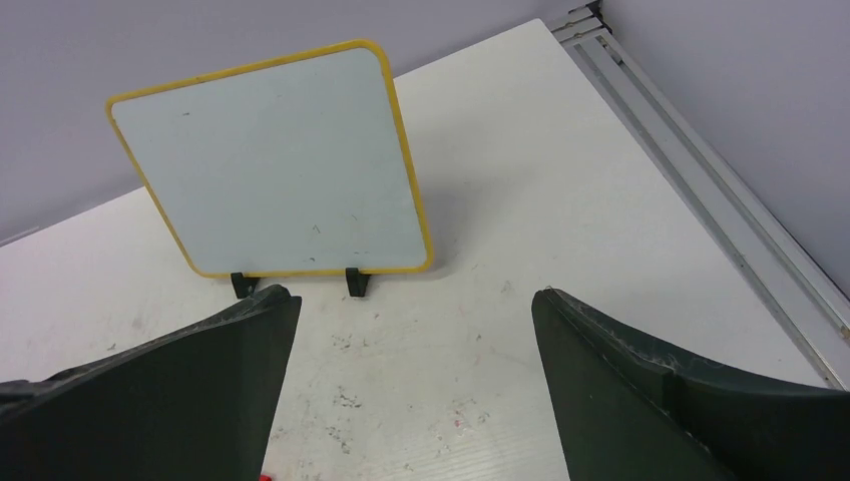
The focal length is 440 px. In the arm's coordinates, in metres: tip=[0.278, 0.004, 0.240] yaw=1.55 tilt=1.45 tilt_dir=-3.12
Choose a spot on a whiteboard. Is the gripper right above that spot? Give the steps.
Whiteboard: pixel (264, 142)
Going straight down, the gripper lands at: (512, 420)
Gap right in the picture ≈ -0.178 m
Gap up in the picture ≈ 0.220 m
Picture right, in the arm's axes = (cos(yaw), sin(yaw)) = (cos(1.55), sin(1.55)) = (0.021, 1.000)
Picture up, in the arm's axes = (-sin(yaw), cos(yaw)) = (-1.000, 0.021)
Move = gap right · picture right + gap up · picture up = -0.178 · (0.021, 1.000) + 0.220 · (-1.000, 0.021) = (-0.224, -0.173) m
Target = tip + move = (0.278, 0.004) + (-0.224, -0.173) = (0.054, -0.169) m
Distance to move = √((-0.224)² + (-0.173)²) = 0.283 m
Lined up (within 0.02 m)? 0.283 ≥ 0.02, so no
